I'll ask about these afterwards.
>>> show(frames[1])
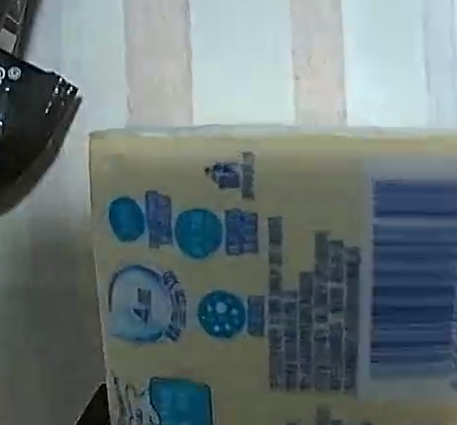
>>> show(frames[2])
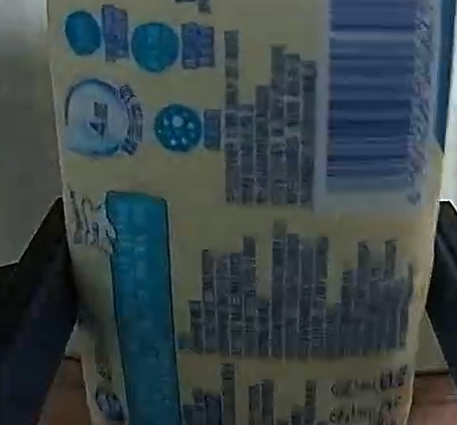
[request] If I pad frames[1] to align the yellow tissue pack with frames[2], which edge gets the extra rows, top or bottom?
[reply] bottom
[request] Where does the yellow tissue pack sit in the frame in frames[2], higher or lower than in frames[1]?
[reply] higher
